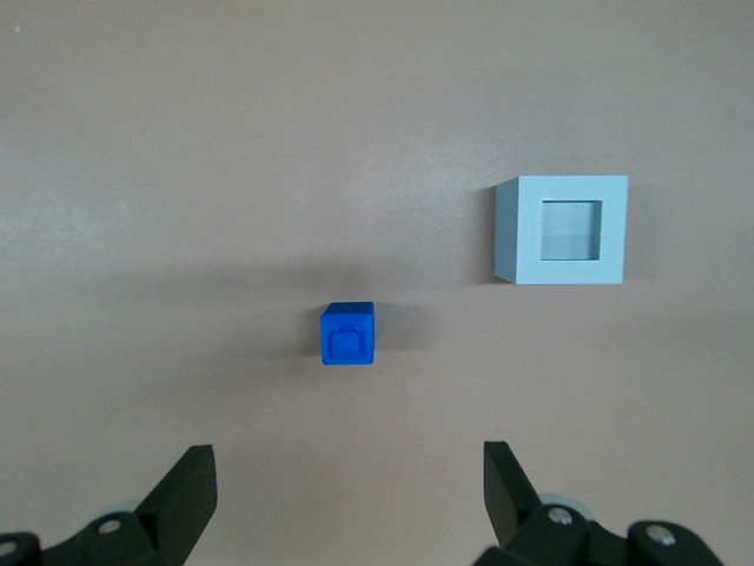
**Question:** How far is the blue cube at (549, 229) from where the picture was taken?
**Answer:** approx. 39.0cm

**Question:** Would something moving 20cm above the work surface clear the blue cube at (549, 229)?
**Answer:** yep

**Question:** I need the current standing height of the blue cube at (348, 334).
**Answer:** approx. 7.6cm

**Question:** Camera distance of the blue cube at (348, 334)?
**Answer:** approx. 39.3cm

